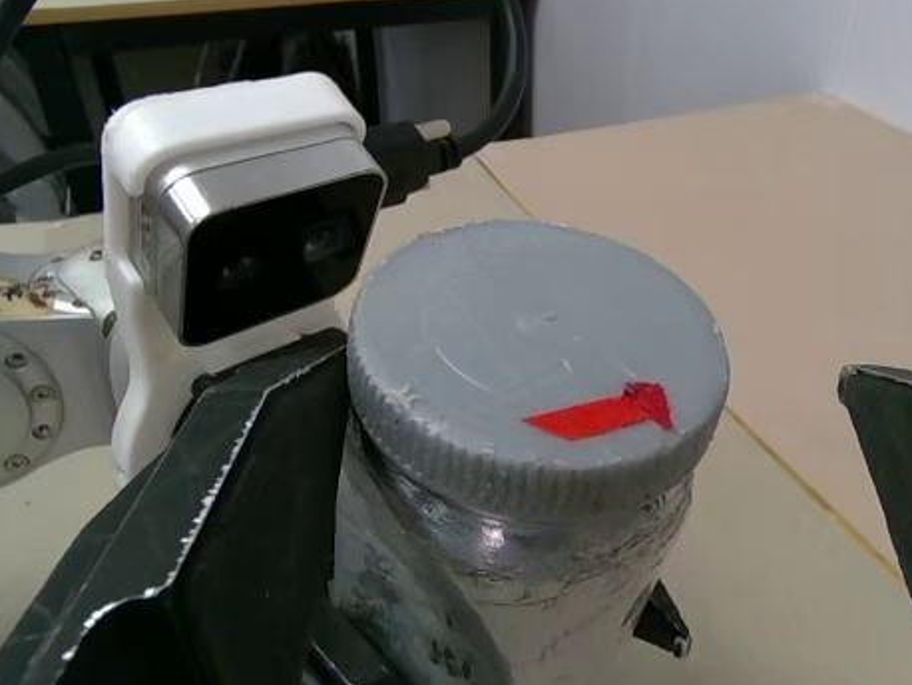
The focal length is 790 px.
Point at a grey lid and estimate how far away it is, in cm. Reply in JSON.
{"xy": [488, 325], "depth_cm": 9.4}
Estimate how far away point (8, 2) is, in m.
0.151
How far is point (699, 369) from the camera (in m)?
0.094
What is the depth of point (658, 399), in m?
0.089
